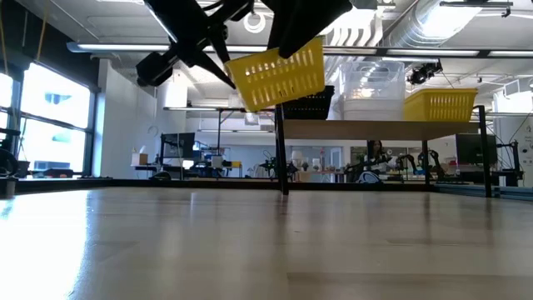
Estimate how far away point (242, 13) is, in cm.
40.5
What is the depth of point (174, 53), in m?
0.375
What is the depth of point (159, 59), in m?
0.350
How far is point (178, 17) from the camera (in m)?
0.347
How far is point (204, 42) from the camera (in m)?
0.444
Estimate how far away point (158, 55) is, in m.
0.349
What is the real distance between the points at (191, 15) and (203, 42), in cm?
9.7
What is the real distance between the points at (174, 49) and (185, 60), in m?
0.033
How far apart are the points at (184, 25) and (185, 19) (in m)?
0.007
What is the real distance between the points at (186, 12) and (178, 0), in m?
0.017
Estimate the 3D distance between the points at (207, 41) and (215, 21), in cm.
7.8
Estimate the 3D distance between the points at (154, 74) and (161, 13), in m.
0.079
